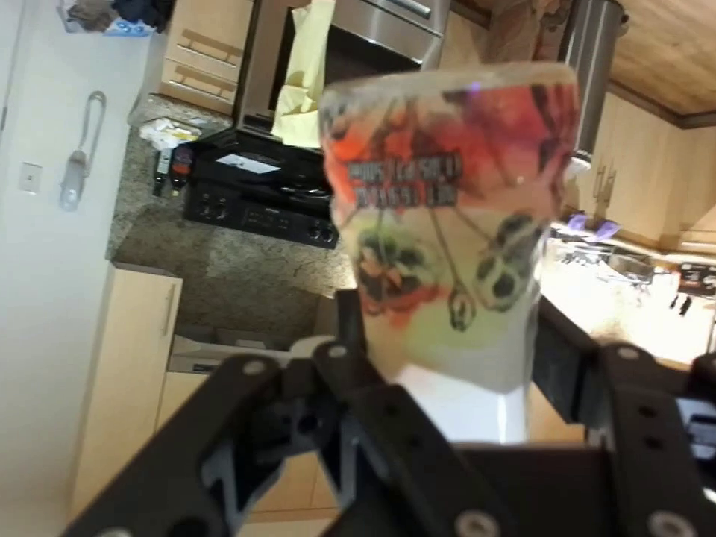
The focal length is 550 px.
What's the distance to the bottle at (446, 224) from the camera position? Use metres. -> The camera is 0.12 metres from the bottle at (446, 224).
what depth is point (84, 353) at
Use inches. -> About 92 inches.
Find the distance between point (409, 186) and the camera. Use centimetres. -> Around 12 centimetres.
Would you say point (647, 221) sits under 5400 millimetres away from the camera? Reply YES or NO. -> YES
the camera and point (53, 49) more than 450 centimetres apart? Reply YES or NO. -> NO
